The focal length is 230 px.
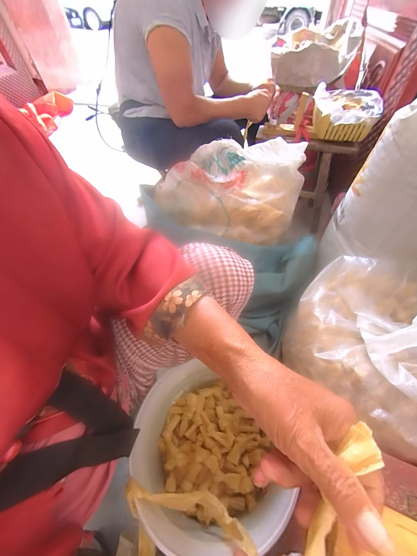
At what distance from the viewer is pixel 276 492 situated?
0.43 meters

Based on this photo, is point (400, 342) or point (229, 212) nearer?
point (400, 342)

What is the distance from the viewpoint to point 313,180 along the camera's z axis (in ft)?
2.94

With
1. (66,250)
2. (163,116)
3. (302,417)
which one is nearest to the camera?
(302,417)

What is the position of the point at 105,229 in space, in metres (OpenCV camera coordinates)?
(-0.101, -0.050, 0.230)

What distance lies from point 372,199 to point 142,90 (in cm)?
74.1

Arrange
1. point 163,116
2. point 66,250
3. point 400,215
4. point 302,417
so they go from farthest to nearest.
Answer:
point 163,116, point 400,215, point 66,250, point 302,417

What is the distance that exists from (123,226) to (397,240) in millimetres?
546

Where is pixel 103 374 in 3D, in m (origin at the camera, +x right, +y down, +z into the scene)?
(-0.120, 0.109, 0.279)

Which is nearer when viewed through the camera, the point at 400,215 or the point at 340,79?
the point at 400,215

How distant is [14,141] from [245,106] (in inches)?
30.66

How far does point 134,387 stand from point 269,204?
522mm

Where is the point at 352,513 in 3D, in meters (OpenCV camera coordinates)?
(0.081, 0.130, 0.132)

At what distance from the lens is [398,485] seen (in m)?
0.20

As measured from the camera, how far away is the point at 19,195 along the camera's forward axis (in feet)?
0.53

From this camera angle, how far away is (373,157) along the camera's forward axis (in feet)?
1.51

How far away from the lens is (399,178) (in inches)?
15.75

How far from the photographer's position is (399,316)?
1.514 ft

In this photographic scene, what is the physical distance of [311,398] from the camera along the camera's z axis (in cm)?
16.7

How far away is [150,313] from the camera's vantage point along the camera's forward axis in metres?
0.23

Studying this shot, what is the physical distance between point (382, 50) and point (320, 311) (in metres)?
1.03

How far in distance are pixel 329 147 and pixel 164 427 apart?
0.95 metres

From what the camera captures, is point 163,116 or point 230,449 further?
point 163,116
